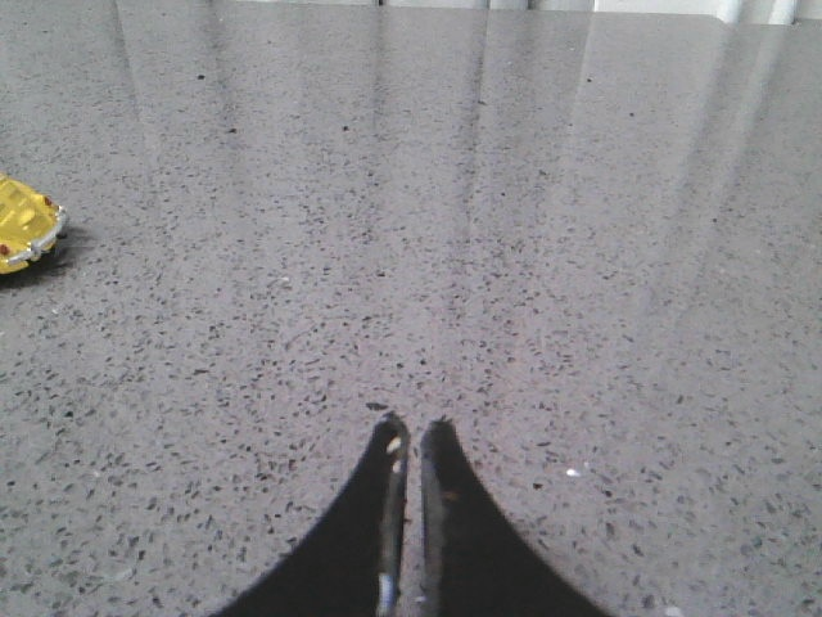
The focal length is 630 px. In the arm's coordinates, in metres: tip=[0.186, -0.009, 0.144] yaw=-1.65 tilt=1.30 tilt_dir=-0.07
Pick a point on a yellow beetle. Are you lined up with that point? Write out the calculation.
Yellow beetle: at (32, 221)
Spot straight below the gripper: (423, 588)
Gap right in the picture ≈ -0.135 m
Gap up in the picture ≈ 0.126 m
Picture right, in the arm's axes = (cos(yaw), sin(yaw)) = (cos(-1.65), sin(-1.65)) = (-0.079, -0.997)
Picture up, in the arm's axes = (-sin(yaw), cos(yaw)) = (0.997, -0.079)
Move = gap right · picture right + gap up · picture up = -0.135 · (-0.079, -0.997) + 0.126 · (0.997, -0.079) = (0.136, 0.125) m
Goal = tip + move = (0.186, -0.009) + (0.136, 0.125) = (0.322, 0.116) m
Distance to move = √(0.136² + 0.125²) = 0.185 m
Lined up (within 0.02 m)? 0.185 ≥ 0.02, so no
